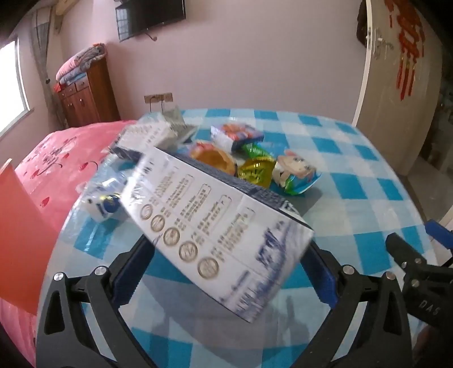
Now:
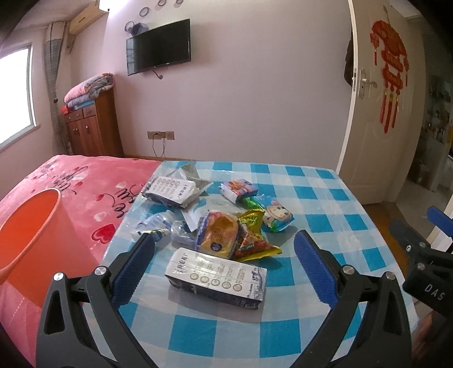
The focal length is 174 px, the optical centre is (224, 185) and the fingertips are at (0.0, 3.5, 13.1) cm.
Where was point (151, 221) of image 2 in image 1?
[111, 184]
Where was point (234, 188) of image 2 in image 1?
[229, 131]
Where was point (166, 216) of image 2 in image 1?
[130, 174]
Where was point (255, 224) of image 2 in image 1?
[260, 182]
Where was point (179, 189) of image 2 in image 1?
[149, 135]
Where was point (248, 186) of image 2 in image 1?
[250, 131]
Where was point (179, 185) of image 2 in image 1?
[151, 130]
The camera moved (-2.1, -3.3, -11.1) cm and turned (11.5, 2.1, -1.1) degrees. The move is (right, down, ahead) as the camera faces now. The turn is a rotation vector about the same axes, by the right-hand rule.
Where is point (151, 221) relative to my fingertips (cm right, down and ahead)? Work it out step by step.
In image 1: (111, 184)
Lens distortion: too large to triangulate
Depth ≈ 29.2 cm
Right of the camera ≈ -13.1 cm
Down from the camera ≈ 6.7 cm
From the fingertips = (right, down, depth) - fingertips = (-13.1, 6.7, 29.2) - (0.0, 3.5, 13.1) = (-13.1, 3.2, 16.1) cm
Between the fingers? no
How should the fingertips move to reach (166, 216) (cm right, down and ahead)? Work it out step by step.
In image 1: (130, 174)
Lens distortion: too large to triangulate
Depth ≈ 30.6 cm
Right of the camera ≈ -10.6 cm
Down from the camera ≈ 5.7 cm
From the fingertips = (right, down, depth) - fingertips = (-10.6, 5.7, 30.6) - (0.0, 3.5, 13.1) = (-10.6, 2.2, 17.5) cm
Between the fingers? no
